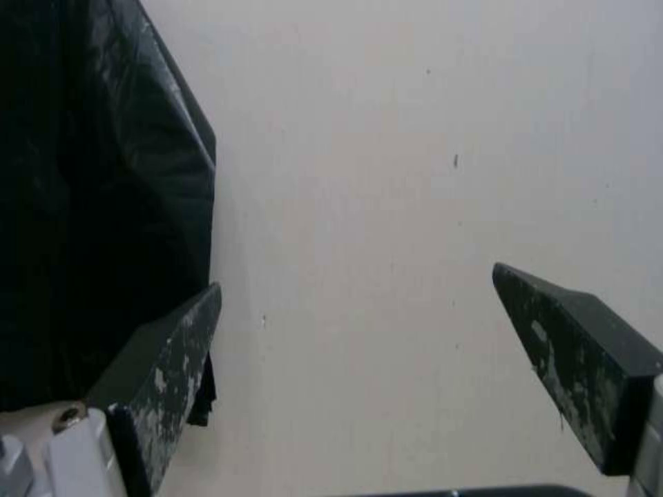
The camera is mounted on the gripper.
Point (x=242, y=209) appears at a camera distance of 38.2 centimeters.
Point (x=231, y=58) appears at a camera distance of 37.3 centimeters.
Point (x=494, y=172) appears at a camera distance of 38.9 centimeters.
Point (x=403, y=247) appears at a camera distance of 39.1 centimeters.
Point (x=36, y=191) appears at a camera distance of 33.8 centimeters.
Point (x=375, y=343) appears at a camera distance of 39.7 centimeters.
